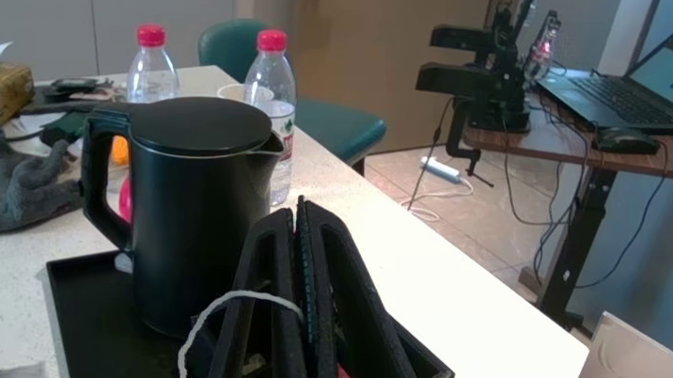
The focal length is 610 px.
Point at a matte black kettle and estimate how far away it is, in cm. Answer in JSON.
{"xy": [204, 142], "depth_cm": 47.8}
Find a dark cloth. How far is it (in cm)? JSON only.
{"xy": [7, 194], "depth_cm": 70.6}
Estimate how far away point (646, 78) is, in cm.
126.4
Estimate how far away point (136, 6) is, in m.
2.049
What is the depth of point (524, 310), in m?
0.597
